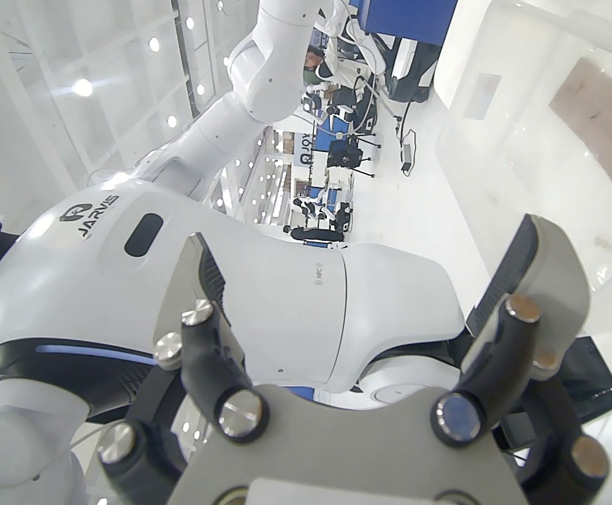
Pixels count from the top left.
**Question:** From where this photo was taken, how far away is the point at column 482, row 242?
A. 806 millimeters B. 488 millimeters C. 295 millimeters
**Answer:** C.

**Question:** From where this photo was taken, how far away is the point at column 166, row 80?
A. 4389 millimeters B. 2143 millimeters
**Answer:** A.

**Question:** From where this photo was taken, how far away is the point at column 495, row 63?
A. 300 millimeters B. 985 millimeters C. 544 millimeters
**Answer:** A.

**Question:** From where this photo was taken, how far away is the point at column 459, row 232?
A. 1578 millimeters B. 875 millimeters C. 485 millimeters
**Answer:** A.

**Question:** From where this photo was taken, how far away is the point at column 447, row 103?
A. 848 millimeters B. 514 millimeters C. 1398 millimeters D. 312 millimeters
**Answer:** B.

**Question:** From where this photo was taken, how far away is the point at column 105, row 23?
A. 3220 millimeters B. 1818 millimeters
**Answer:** A.

